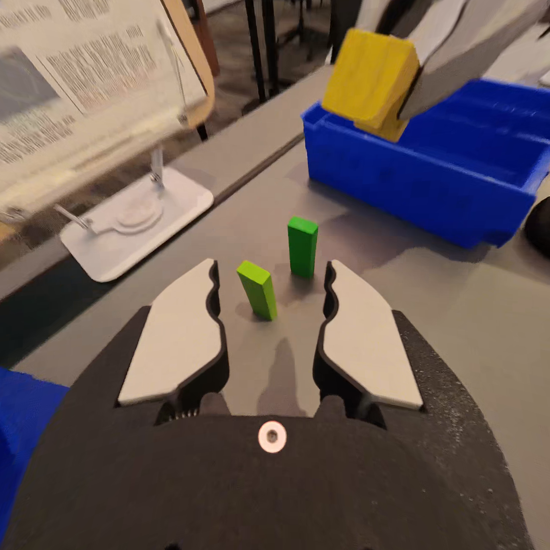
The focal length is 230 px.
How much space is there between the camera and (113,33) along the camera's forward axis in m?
0.224

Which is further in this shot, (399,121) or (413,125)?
(413,125)

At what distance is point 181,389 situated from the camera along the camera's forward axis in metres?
0.062

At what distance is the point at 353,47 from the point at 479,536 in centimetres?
16.0

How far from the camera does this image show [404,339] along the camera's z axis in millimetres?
78

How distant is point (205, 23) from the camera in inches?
86.84

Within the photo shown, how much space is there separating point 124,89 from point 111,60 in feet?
0.076

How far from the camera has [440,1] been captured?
920 millimetres

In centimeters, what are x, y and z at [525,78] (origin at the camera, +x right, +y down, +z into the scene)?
(61.2, -48.0, 56.3)

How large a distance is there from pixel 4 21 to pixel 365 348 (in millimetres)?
349

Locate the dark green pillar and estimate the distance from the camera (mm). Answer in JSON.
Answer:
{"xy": [302, 247], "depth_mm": 253}

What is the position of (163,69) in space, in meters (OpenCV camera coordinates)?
(-0.124, -0.230, 0.257)

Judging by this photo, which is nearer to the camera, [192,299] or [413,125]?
[192,299]

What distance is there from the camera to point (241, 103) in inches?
83.53

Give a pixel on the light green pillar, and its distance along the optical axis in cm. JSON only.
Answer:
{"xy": [258, 291], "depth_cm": 22.4}

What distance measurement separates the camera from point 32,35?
0.193 metres

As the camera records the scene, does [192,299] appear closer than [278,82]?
Yes

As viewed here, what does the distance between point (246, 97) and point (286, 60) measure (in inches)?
33.26

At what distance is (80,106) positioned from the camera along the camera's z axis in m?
0.223

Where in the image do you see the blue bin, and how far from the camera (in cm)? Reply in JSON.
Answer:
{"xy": [431, 178], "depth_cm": 26.3}

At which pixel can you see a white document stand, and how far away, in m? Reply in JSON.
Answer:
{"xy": [137, 220], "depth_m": 0.375}
